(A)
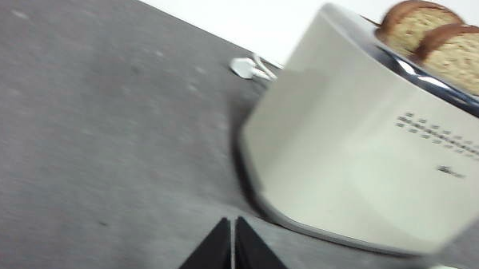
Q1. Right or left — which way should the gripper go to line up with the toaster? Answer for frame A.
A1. right

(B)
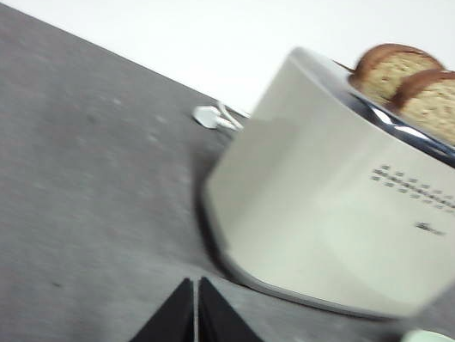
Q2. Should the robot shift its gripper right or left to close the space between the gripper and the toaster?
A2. right

